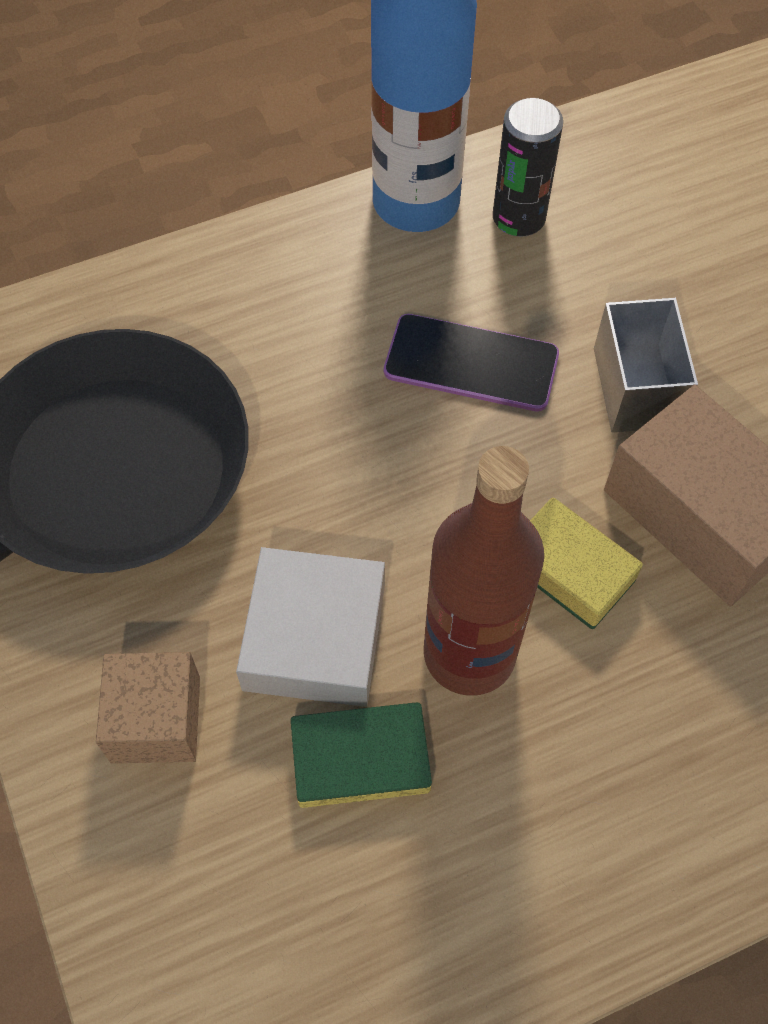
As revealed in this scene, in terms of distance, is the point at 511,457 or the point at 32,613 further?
the point at 32,613

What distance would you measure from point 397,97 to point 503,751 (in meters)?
0.559

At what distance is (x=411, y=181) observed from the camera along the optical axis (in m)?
1.121

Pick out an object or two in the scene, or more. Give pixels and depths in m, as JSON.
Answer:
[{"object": "sponge", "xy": [360, 755], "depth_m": 0.914}, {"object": "bin", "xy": [642, 359], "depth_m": 1.109}]

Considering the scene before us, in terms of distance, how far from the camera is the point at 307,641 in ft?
3.063

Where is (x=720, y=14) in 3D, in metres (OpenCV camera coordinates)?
(0.734, -1.085, 2.622)

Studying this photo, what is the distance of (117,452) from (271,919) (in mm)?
423

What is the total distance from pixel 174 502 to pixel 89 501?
0.073m

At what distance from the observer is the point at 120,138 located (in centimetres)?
244.9

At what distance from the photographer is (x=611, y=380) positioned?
1060 millimetres

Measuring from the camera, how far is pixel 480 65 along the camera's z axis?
2548 millimetres

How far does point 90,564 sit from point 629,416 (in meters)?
0.480

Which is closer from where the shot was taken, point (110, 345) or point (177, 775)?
point (177, 775)

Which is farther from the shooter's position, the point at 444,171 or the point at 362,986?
the point at 444,171

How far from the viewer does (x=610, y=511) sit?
40.91 inches

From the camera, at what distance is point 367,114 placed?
2482 millimetres

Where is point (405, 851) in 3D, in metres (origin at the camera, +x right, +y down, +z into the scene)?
(0.016, 0.255, 0.905)

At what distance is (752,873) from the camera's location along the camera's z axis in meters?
0.898
